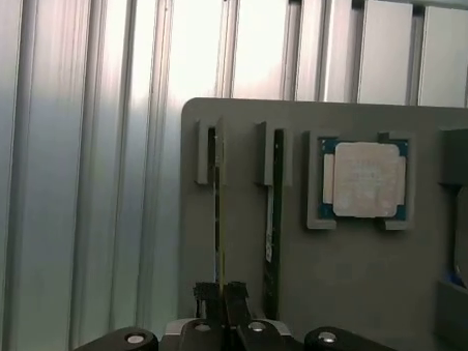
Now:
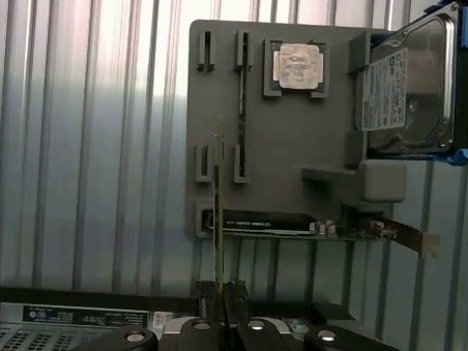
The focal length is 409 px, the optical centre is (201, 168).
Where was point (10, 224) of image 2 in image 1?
out of view
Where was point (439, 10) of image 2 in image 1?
out of view
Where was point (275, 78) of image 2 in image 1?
[327, 199]
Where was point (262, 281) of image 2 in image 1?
out of view
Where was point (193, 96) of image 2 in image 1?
[188, 227]
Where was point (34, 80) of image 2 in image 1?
out of view
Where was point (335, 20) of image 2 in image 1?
[420, 94]
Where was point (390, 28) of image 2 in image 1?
out of view
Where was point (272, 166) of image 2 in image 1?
hidden
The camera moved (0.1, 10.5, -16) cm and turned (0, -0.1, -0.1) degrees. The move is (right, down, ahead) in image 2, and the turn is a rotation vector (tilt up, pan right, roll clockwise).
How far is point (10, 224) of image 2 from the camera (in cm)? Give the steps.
In image 1: out of view, so can't triangulate
Depth ≈ 40.1 cm
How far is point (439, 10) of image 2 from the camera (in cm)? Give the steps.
In image 1: out of view, so can't triangulate
Depth ≈ 28.5 cm
